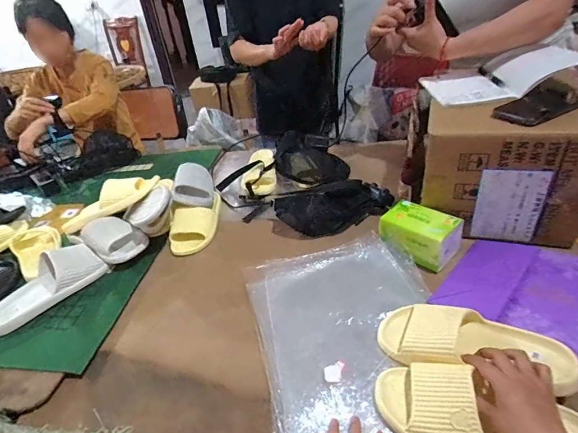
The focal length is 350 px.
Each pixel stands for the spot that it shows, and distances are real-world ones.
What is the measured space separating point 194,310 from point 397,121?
1033 mm

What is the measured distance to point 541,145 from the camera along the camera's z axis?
1.897 feet

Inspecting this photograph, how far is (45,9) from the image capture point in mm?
1149

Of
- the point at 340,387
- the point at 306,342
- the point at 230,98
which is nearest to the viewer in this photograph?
the point at 340,387

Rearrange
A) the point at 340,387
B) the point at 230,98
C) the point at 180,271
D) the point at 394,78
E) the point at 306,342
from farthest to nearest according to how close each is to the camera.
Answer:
the point at 230,98
the point at 394,78
the point at 180,271
the point at 306,342
the point at 340,387

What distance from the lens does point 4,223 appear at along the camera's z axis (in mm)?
908

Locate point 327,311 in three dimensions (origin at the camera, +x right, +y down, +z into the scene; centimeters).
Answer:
(6.7, 16.8, 62.6)

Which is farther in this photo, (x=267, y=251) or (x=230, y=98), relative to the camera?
(x=230, y=98)

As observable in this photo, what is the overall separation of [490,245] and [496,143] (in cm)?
21.4

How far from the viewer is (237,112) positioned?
7.414 feet

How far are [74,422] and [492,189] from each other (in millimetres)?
804

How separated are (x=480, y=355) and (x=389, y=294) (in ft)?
0.605

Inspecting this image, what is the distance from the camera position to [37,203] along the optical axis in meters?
1.025

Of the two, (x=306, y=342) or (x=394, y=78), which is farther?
(x=394, y=78)

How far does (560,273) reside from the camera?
591mm

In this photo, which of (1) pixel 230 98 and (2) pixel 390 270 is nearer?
(2) pixel 390 270

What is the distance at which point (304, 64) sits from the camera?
1204 mm

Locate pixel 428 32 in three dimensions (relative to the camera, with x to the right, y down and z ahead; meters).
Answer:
(0.300, -0.395, 0.766)

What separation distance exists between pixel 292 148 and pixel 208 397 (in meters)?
0.665

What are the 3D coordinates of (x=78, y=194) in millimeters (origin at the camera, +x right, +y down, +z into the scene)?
(-667, -71, 1106)

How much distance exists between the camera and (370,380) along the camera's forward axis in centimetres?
51.7

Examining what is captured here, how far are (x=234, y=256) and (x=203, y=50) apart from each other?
1984 mm

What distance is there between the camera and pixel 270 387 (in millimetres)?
534
